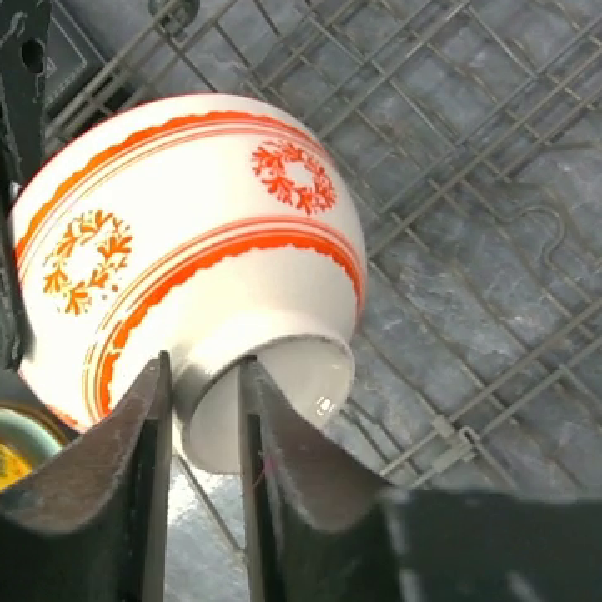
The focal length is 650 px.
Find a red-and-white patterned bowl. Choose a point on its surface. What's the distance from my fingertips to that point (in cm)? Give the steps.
Where the fingertips would meet: pixel (207, 376), depth ≈ 14.9 cm
Red-and-white patterned bowl: pixel (194, 232), depth ≈ 14.9 cm
Ahead = object depth − fingertip depth = 14.9 − 14.9 = 0.0 cm
Right of the fingertips ≈ -0.3 cm
Down from the fingertips ≈ -3.3 cm
Straight-line distance = √(ahead² + right² + down²) = √(0.0² + (-0.3)² + (-3.3)²) = 3.3 cm
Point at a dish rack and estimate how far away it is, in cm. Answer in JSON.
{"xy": [516, 62], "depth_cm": 37.9}
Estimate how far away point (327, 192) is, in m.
0.17
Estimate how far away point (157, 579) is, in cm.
12.7
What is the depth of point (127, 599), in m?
0.09
